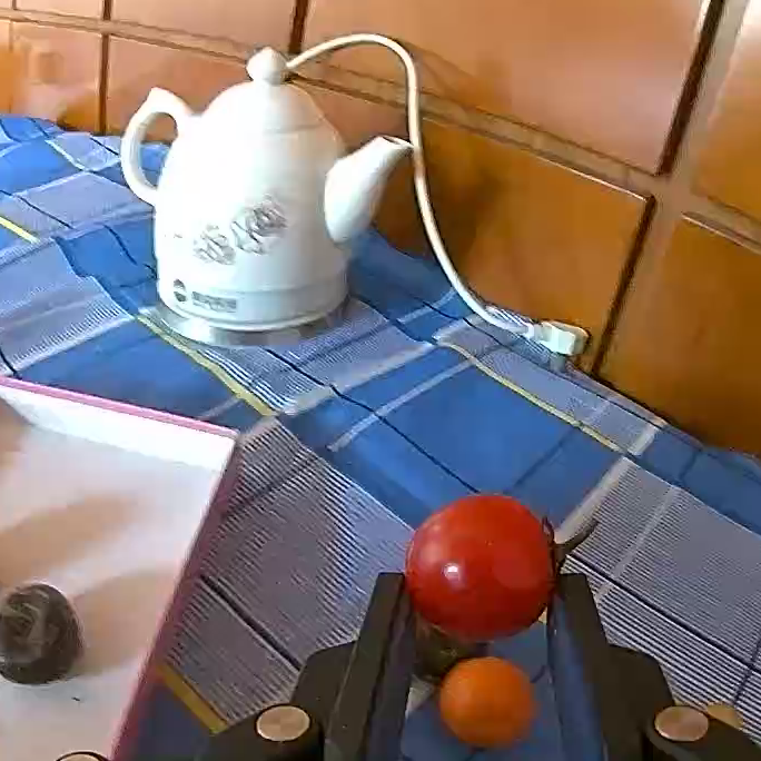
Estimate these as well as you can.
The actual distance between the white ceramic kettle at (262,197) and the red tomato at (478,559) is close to 36.9 centimeters.
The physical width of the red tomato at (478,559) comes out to 2.6 centimeters.
